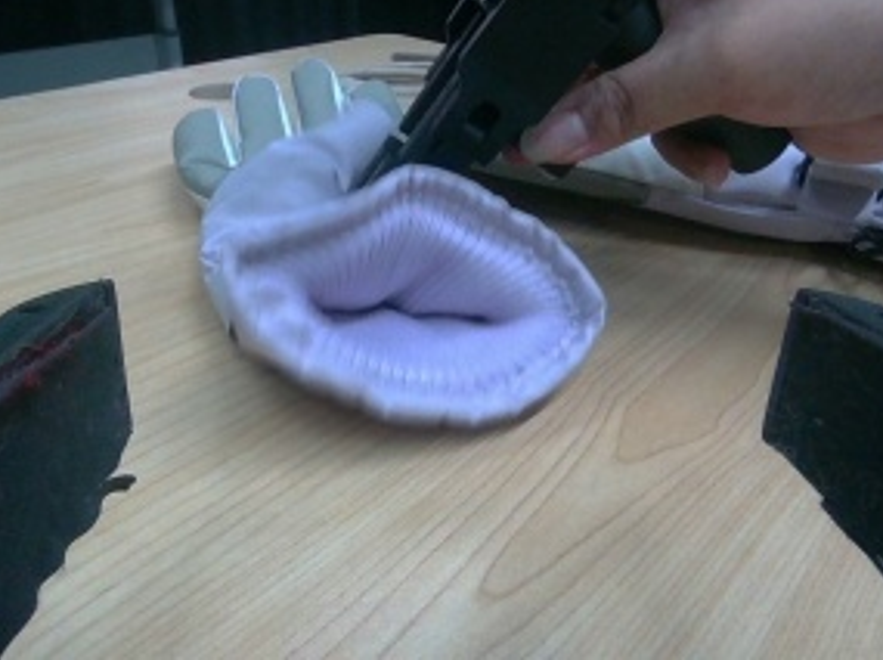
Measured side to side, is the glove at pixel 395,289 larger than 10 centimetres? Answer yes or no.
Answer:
no
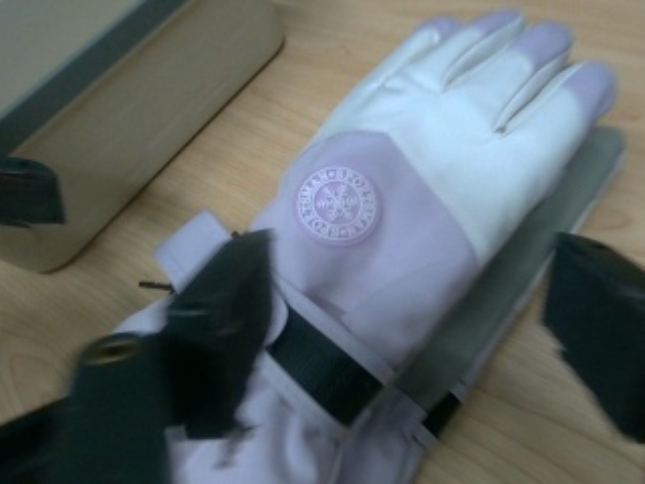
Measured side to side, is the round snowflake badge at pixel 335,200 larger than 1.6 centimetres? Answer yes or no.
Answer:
yes
